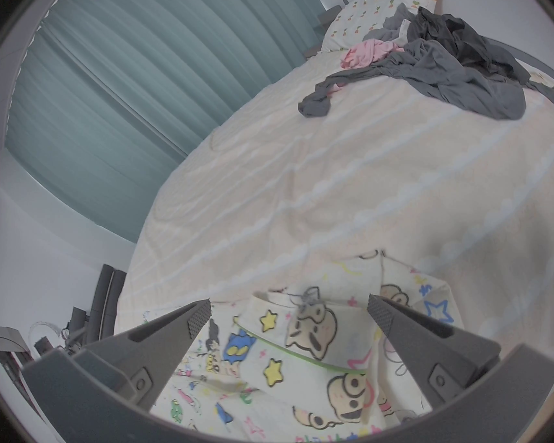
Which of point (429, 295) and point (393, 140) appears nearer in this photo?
point (429, 295)

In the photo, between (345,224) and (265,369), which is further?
(345,224)

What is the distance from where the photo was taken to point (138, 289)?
52.4cm

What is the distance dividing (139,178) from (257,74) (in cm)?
147.7

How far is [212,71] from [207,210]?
125.5 centimetres

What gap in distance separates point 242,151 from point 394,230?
17.71 inches

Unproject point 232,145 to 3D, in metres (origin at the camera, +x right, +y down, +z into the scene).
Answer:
(-0.163, -0.276, 0.564)

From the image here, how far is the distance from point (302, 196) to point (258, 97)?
3.116 feet

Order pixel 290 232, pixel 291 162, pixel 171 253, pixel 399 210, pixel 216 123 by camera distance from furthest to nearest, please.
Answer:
1. pixel 216 123
2. pixel 171 253
3. pixel 291 162
4. pixel 290 232
5. pixel 399 210

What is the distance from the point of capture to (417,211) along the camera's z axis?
137mm

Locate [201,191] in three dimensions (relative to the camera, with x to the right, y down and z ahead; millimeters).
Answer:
(-251, -98, 522)

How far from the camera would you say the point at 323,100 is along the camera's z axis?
0.336 m

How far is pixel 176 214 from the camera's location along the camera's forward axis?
1.891ft

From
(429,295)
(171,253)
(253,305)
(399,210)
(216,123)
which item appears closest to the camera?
(429,295)

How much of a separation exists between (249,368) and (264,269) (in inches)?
4.73

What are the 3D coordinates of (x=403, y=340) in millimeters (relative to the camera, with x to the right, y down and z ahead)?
(55, 53, 52)

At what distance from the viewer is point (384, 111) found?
22.6 centimetres

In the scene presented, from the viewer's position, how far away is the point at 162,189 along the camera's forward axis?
1.188 metres

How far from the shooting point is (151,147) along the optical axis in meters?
1.226

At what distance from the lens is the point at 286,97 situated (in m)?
0.525

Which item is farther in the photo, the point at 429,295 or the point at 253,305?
the point at 253,305

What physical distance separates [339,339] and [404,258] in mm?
94

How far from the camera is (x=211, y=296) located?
0.254 meters
